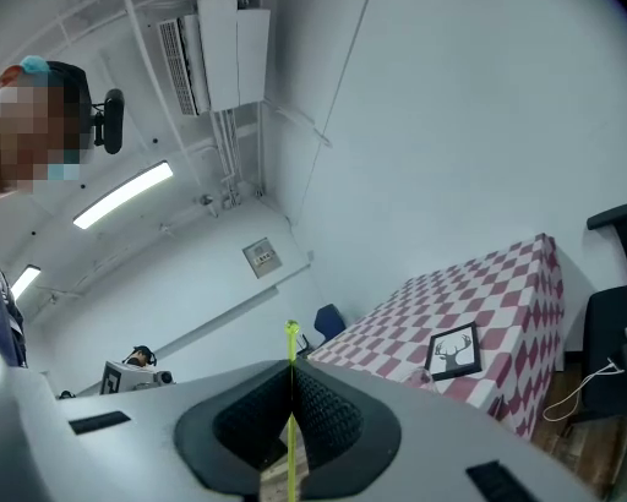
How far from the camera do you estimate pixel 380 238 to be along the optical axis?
1.523 metres

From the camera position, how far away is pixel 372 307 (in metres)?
2.106

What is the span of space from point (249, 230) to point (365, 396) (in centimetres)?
317.5

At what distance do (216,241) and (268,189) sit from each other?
1.285 meters

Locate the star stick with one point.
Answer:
[290,448]

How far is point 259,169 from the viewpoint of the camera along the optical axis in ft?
8.752

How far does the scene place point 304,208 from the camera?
2.460m

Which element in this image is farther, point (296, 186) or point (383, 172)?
point (296, 186)

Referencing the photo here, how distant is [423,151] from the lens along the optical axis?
89.0 cm

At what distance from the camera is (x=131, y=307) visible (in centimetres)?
206.1

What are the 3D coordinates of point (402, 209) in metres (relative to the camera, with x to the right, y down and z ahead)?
(0.605, -0.284, 1.211)

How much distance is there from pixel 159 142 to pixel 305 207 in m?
1.992

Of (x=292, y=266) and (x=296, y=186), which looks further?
(x=292, y=266)

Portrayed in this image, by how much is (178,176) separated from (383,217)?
2.585m

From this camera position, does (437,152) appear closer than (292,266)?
Yes

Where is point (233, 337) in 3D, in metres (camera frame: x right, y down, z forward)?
(-1.202, 1.302, 2.444)

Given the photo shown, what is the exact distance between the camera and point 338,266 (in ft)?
7.853

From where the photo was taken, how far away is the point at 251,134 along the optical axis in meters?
2.230
